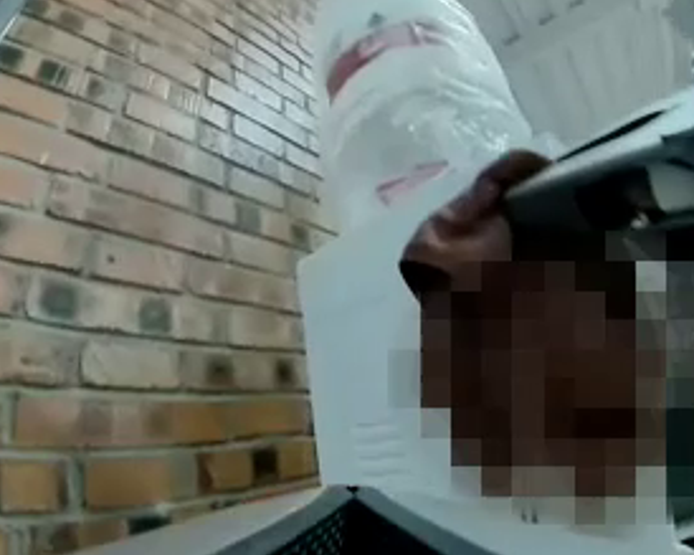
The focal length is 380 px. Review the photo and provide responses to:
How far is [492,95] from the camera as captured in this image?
0.387m

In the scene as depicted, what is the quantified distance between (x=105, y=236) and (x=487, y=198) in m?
0.410

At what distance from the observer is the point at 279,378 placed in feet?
1.713

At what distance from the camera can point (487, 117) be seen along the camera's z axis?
0.366 meters

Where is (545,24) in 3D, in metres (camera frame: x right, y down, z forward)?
(1.344, -1.742, 2.192)

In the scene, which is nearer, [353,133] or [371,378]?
[371,378]

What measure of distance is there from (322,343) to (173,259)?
0.777 feet

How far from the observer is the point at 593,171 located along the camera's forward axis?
0.126m

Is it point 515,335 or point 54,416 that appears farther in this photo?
point 54,416

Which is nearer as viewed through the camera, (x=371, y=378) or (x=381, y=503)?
(x=381, y=503)

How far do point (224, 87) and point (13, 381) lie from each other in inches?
22.70

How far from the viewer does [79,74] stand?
42.8 centimetres

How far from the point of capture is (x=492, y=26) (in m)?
2.213

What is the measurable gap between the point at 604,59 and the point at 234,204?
122.65 inches

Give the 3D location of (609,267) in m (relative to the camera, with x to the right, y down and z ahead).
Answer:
(0.109, -0.005, 0.141)

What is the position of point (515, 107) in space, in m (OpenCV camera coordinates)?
(0.198, -0.203, 0.415)

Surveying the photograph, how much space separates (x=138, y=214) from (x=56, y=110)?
0.172 meters

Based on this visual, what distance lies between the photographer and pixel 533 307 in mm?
151

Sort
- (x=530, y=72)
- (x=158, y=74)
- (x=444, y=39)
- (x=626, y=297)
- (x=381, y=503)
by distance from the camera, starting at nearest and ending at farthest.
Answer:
(x=381, y=503)
(x=626, y=297)
(x=444, y=39)
(x=158, y=74)
(x=530, y=72)

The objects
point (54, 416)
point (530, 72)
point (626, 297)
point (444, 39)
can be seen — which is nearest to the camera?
point (626, 297)

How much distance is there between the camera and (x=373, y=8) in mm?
459

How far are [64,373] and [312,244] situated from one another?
1.473 ft

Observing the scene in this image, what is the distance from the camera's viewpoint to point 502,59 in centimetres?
236.8
